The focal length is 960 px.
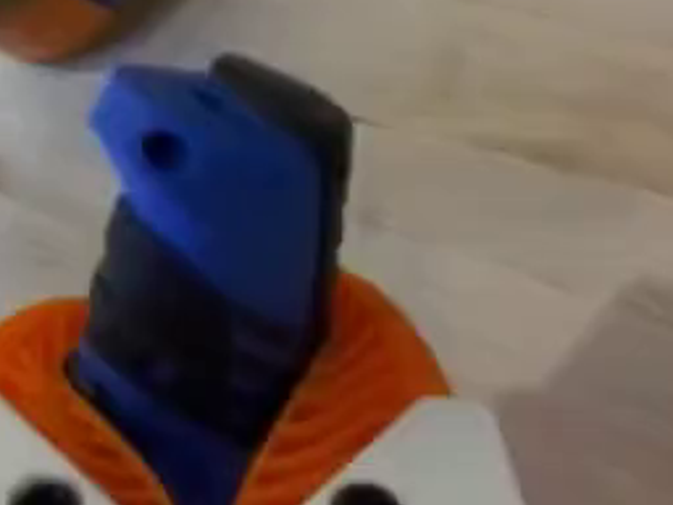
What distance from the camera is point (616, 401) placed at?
41.7cm

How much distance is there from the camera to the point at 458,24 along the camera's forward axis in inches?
19.63

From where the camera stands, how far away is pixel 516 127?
0.47 metres

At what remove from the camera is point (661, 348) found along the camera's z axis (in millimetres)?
417

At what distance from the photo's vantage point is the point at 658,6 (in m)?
0.46

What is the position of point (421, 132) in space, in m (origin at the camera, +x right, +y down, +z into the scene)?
(0.041, -0.060, 0.491)

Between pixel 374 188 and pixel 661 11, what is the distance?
0.15 meters

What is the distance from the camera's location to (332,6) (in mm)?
532

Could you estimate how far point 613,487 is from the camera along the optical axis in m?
0.41

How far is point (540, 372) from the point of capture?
432 millimetres

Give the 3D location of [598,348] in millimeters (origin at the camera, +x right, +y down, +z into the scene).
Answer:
(106, 40, 426)

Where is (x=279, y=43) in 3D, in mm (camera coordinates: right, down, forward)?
(-32, -118, 541)

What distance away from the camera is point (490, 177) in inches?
18.47
